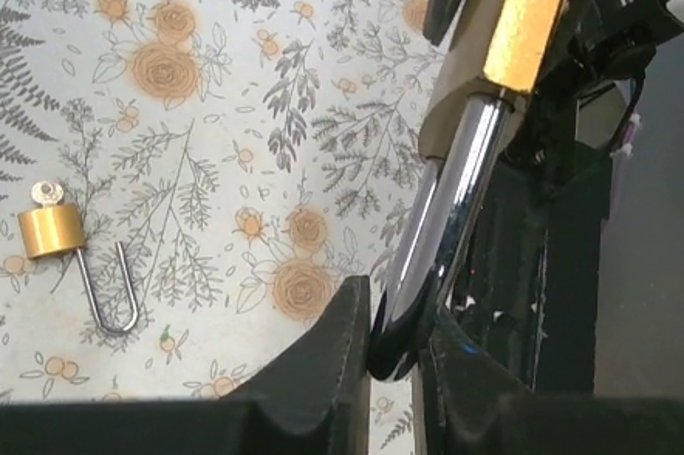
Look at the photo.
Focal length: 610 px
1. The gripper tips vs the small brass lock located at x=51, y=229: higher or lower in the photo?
lower
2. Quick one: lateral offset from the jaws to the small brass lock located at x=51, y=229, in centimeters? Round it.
left 19
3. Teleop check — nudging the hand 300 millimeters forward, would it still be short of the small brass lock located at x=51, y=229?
no
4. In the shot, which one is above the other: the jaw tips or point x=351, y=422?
the jaw tips
